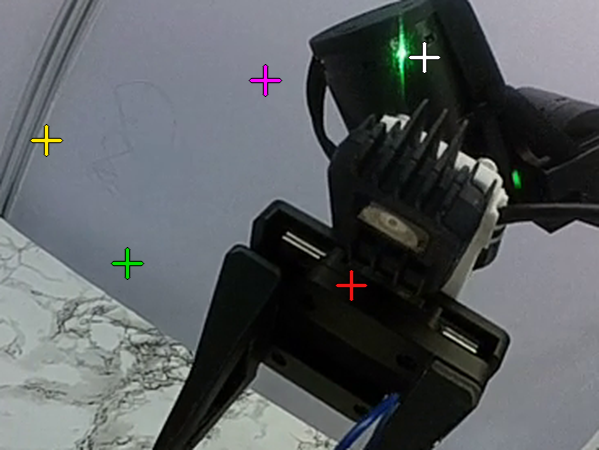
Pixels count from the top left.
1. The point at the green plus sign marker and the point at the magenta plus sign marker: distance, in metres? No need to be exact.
0.29
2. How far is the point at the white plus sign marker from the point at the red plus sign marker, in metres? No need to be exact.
0.10
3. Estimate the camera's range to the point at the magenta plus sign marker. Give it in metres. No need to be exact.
0.63
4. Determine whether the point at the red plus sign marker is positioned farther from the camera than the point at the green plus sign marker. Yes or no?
no
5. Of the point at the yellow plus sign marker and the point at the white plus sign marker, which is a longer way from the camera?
point at the yellow plus sign marker
